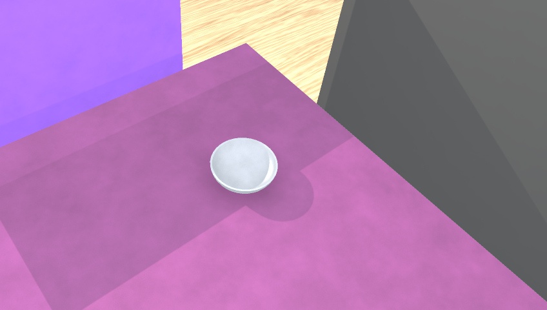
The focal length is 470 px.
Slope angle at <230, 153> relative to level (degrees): 45 degrees
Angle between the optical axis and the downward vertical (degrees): 40 degrees
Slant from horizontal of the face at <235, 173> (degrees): 0 degrees
